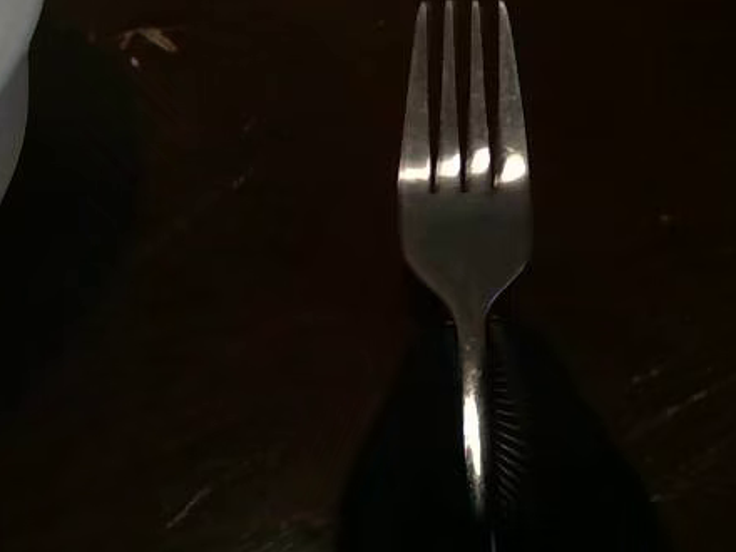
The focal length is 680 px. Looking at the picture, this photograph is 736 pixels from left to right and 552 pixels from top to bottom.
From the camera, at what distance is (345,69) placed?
6.09 inches

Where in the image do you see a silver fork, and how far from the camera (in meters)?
(465,194), 0.108 meters

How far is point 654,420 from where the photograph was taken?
0.105m

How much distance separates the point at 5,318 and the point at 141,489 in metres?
0.043

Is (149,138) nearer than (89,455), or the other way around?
(89,455)

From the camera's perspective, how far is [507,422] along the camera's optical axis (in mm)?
81

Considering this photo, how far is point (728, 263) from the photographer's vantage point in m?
0.118

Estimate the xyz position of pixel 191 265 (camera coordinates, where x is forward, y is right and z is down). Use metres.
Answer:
(0.128, -0.033, -0.002)

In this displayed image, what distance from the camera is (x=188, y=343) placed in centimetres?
12.0

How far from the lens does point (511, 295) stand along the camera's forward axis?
0.335 ft

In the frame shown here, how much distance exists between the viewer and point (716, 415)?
0.104m

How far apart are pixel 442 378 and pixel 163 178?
8.3 cm

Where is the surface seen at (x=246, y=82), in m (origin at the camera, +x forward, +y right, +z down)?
(0.155, -0.028, -0.044)

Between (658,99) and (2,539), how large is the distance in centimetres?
14.6

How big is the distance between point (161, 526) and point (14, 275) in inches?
2.27

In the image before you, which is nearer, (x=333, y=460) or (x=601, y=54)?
(x=333, y=460)

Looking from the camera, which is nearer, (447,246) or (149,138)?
(447,246)

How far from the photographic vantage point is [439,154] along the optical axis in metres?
0.112
